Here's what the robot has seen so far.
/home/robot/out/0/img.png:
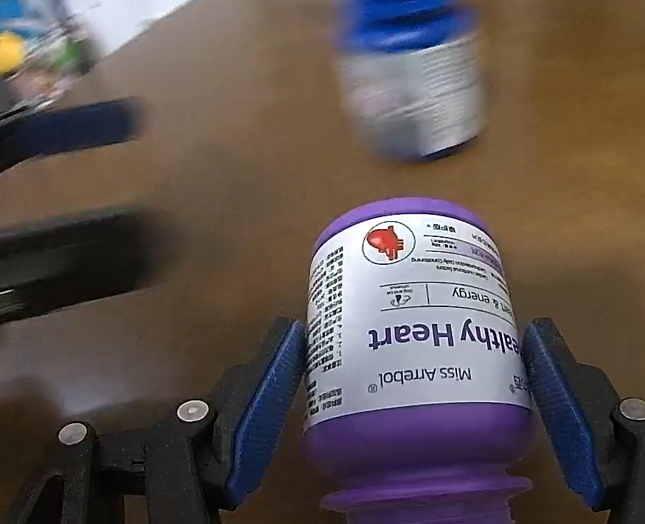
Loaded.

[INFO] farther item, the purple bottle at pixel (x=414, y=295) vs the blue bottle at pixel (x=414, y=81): The blue bottle.
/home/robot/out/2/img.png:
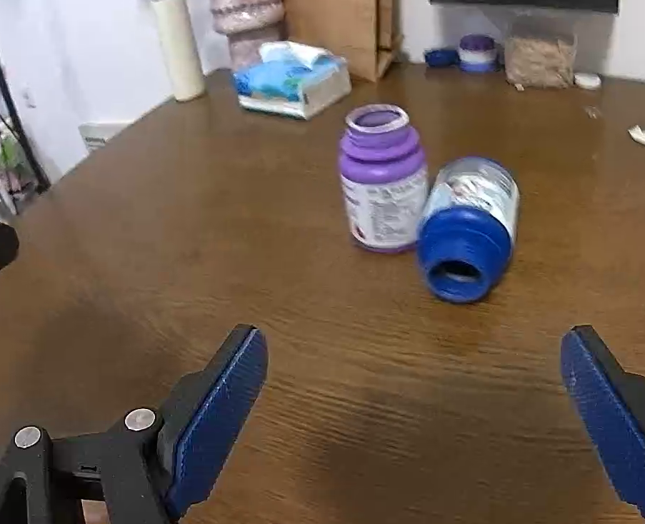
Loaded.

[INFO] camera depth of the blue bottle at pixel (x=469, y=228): 0.25 metres.
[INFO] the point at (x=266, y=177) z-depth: 0.46 metres.
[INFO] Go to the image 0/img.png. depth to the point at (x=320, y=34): 0.36 metres.
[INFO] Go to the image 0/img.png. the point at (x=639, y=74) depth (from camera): 0.22 metres.
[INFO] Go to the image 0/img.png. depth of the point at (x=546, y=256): 0.17 metres.
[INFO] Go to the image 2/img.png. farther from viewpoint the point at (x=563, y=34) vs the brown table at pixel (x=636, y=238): The point at (x=563, y=34).
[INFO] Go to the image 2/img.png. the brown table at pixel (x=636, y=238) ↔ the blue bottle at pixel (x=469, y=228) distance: 0.16 metres.
